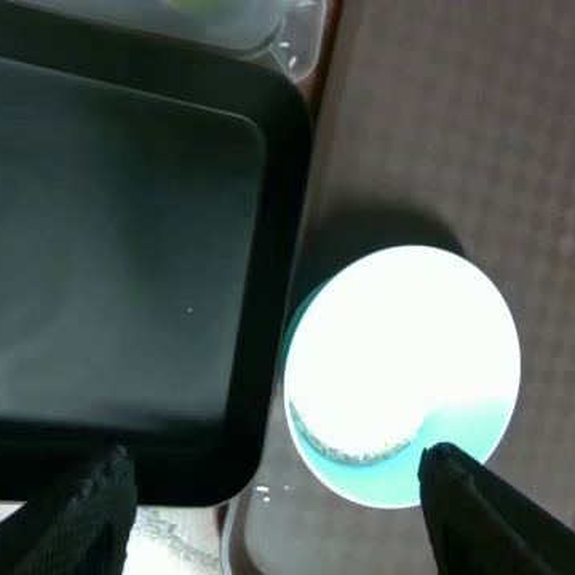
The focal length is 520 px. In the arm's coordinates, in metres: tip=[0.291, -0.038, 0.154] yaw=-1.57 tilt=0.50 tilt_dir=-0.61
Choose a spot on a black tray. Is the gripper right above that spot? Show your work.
Black tray: pixel (34, 168)
Going straight down, the gripper lands at: (170, 342)
Error right in the picture ≈ -0.060 m
Error up in the picture ≈ 0.079 m
Picture right, in the arm's axes = (cos(yaw), sin(yaw)) = (cos(-1.57), sin(-1.57)) = (0.001, -1.000)
Picture up, in the arm's axes = (-sin(yaw), cos(yaw)) = (1.000, 0.001)
Move = error right × picture right + error up × picture up = -0.060 × (0.001, -1.000) + 0.079 × (1.000, 0.001) = (0.079, 0.060) m
New position = tip + move = (0.291, -0.038) + (0.079, 0.060) = (0.370, 0.022) m
Distance to move = √(0.079² + 0.060²) = 0.099 m
Lined up (within 0.02 m)? 0.099 ≥ 0.02, so no
